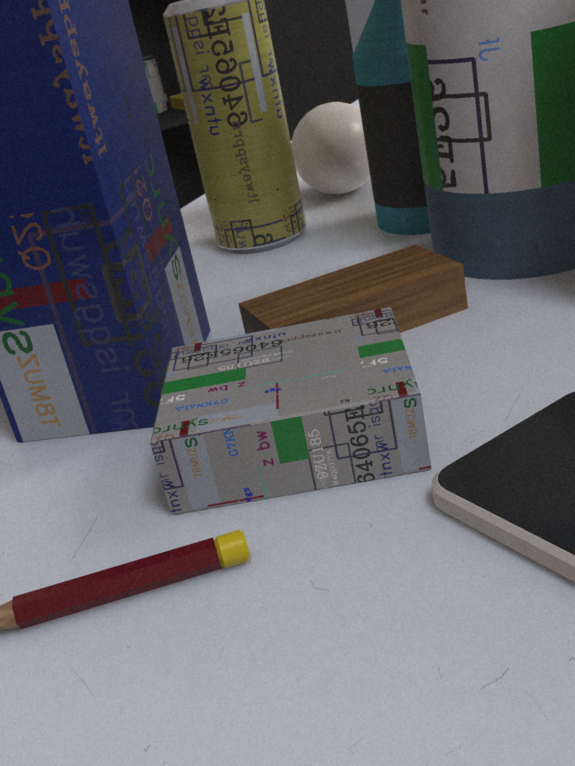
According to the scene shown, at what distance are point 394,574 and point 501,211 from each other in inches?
8.16

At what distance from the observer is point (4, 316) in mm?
329

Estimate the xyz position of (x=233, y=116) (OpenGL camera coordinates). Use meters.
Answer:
(-0.028, 0.139, -0.475)

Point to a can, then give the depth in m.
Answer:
[236, 121], 0.476 m

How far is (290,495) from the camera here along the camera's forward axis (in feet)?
0.94

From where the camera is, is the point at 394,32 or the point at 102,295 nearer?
the point at 102,295

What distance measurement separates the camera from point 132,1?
2.06 meters

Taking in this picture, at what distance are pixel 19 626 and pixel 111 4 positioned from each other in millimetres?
224

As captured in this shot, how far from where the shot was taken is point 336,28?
194.2 cm

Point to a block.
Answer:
[367,287]

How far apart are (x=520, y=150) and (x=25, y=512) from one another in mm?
243

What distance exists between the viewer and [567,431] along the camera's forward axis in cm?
27.2

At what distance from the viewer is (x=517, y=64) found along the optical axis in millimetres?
364

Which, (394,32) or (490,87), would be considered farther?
(394,32)

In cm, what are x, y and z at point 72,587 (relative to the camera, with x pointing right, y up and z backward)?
(-5.9, -5.6, -24.9)

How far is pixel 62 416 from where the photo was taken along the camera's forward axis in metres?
0.35

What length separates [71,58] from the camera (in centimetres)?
29.1
